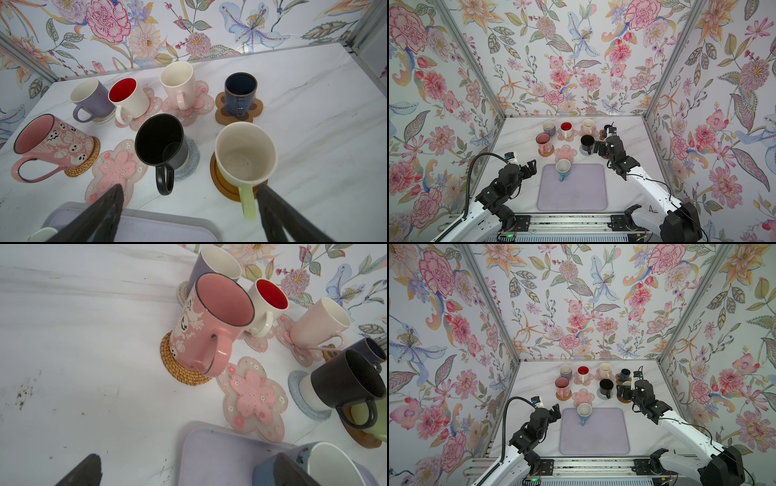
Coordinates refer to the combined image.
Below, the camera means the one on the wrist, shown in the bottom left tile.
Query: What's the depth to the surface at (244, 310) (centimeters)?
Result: 25.5 centimeters
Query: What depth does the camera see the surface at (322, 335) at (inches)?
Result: 16.6 inches
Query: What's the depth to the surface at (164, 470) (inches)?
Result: 9.1 inches
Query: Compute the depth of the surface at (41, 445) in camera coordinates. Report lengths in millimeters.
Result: 194 millimeters
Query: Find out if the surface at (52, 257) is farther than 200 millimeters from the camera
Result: Yep
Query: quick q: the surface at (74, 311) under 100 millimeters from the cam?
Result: Nope
